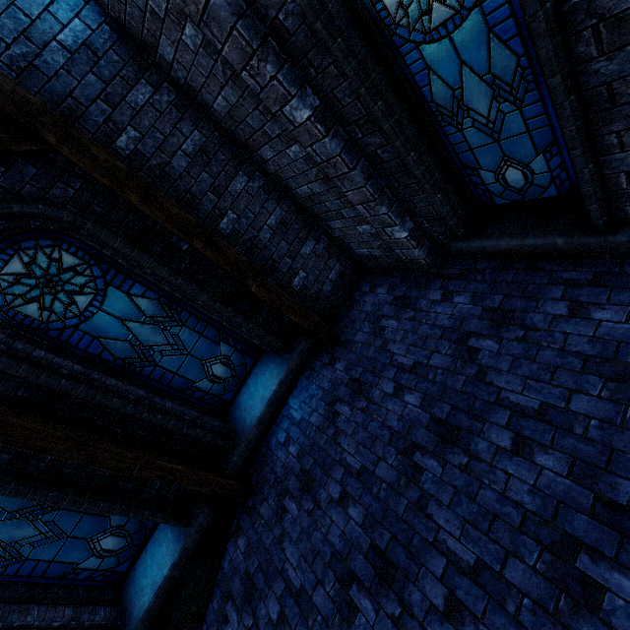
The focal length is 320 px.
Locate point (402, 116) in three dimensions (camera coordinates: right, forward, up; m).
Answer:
(0.85, 3.07, 1.93)

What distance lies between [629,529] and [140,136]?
19.8 feet

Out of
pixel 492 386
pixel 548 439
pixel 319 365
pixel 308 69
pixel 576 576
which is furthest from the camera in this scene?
pixel 319 365

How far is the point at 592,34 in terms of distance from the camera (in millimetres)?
1874

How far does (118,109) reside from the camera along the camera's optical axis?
3783mm

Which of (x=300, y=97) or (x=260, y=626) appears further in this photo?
(x=260, y=626)

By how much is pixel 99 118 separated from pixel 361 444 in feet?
16.7

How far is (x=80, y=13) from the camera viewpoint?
348 cm

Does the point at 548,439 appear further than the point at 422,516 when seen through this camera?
No

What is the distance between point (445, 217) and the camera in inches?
148

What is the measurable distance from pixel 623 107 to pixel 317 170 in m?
2.92

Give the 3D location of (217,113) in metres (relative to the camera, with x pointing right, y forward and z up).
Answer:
(-1.30, 4.18, 2.67)

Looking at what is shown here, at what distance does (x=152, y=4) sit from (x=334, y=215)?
9.98 feet

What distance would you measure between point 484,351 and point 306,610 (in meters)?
3.52

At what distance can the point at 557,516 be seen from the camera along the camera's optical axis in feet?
8.27

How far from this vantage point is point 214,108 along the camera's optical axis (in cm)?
412

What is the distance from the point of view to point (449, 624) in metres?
2.63

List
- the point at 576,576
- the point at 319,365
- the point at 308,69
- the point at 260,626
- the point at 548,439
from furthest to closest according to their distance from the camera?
the point at 319,365 > the point at 260,626 > the point at 308,69 > the point at 548,439 > the point at 576,576

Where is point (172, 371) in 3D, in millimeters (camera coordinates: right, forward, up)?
(-2224, 4926, -885)

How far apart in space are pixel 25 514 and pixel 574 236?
7.28m

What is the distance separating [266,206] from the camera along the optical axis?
16.2 ft

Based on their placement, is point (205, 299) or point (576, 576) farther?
point (205, 299)

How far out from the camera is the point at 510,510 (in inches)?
108
